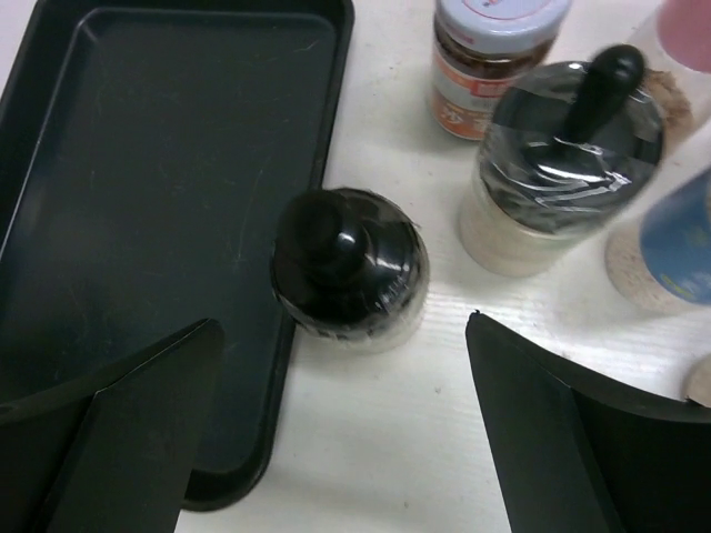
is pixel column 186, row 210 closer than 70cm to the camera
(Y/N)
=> Y
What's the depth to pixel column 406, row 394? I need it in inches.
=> The depth of pixel column 406, row 394 is 10in.
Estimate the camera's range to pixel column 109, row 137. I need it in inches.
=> The distance from the camera to pixel column 109, row 137 is 12in.
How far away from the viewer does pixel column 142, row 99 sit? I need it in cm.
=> The range from the camera to pixel column 142, row 99 is 31cm.
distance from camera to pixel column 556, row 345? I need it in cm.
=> Along the camera's viewing axis, pixel column 556, row 345 is 24cm out.
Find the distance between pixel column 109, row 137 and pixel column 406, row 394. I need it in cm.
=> Between pixel column 109, row 137 and pixel column 406, row 394, the distance is 27cm.
